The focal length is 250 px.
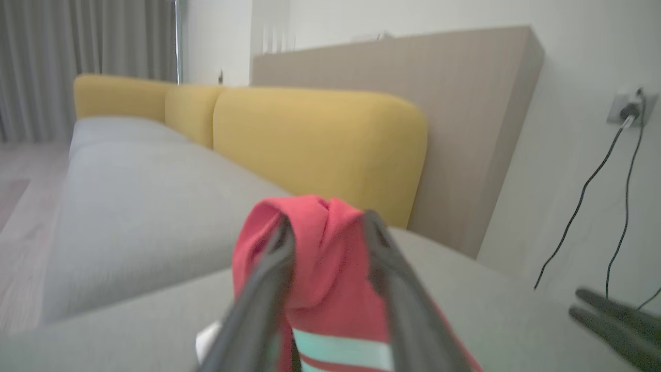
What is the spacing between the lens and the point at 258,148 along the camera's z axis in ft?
3.404

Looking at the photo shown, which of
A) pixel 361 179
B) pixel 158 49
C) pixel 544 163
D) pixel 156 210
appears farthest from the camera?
pixel 158 49

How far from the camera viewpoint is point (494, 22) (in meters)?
0.845

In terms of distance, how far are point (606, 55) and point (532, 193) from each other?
43.2 centimetres

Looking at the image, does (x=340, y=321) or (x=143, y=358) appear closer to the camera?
(x=340, y=321)

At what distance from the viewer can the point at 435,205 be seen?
842 millimetres

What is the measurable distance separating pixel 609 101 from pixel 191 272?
1.127 metres

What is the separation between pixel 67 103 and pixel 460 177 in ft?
11.660

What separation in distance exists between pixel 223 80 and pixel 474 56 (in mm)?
1864

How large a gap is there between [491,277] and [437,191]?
0.426 m

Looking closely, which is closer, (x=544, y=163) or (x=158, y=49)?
(x=544, y=163)

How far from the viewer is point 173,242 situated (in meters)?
0.457

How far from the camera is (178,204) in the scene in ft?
1.853

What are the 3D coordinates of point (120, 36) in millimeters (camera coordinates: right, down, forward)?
(-2188, -1675, 2499)

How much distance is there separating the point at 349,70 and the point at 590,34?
2.539 feet

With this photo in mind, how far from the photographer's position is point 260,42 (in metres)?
1.622

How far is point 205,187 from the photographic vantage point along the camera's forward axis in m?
0.689

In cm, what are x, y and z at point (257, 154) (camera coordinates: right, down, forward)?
(-30.6, -18.1, 104.9)

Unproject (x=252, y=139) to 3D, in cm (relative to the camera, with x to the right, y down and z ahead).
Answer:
(-33.5, -24.7, 107.3)

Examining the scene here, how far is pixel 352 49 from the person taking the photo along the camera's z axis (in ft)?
3.408

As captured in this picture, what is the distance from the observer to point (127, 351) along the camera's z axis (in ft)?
0.705

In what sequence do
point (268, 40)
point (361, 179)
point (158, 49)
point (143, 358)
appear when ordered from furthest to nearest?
point (158, 49)
point (268, 40)
point (361, 179)
point (143, 358)

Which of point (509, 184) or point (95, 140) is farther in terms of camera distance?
point (95, 140)
